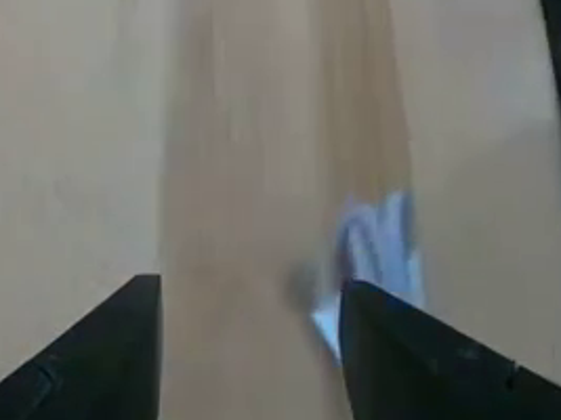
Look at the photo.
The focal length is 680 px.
Estimate the distance between the camera and the surface at column 276, row 95.
=> It's about 19.5 centimeters away.
Depth reading at the surface at column 95, row 297?
=> It's 15.3 centimeters away.
How far apart, point to point, are the coil at pixel column 372, row 250 and the surface at column 412, row 34?
=> Somewhere around 7.9 centimeters.
